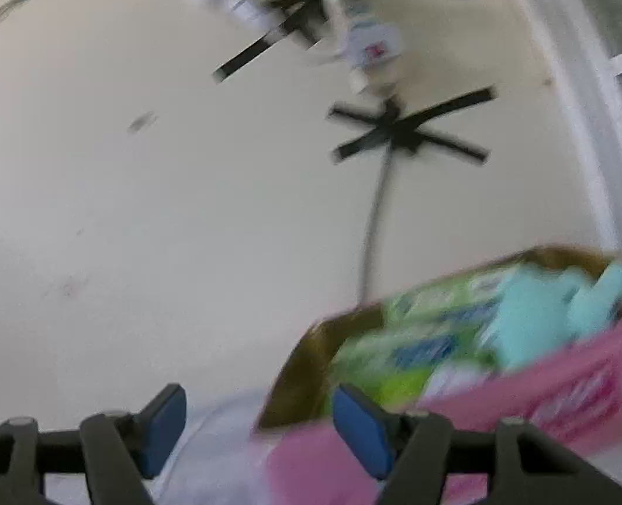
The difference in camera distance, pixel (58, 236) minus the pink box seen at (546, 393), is 14.7 inches.
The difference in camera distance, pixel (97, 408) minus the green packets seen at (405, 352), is 10.1 inches.
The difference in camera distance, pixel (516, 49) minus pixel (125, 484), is 18.9 inches.
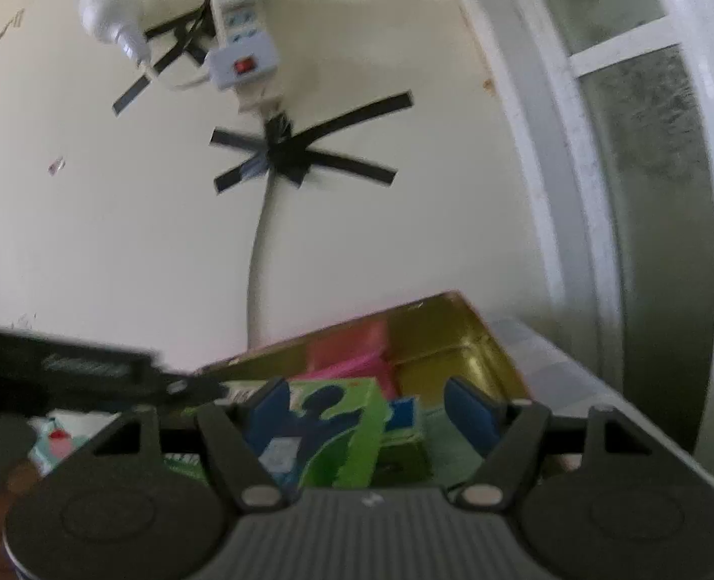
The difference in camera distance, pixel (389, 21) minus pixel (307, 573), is 13.1 inches.
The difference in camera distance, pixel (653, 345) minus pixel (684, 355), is 2.2 inches.
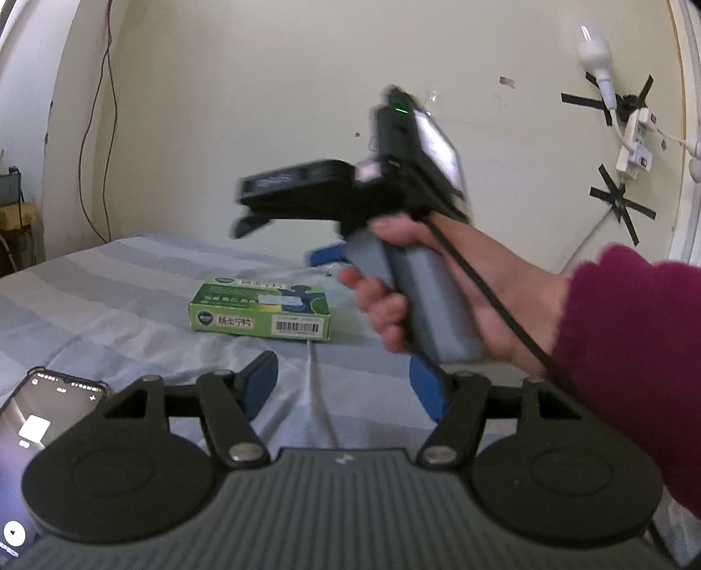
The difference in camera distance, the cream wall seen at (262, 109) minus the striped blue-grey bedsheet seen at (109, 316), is 8.9 inches.
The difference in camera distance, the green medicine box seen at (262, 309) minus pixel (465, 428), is 8.0 inches.
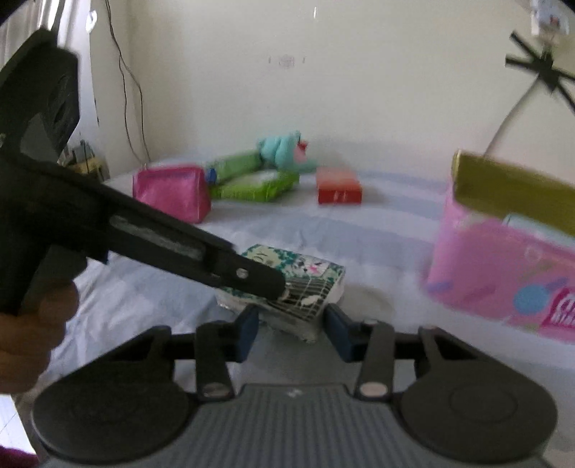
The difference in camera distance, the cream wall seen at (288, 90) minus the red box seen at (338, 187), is 6.1 inches.
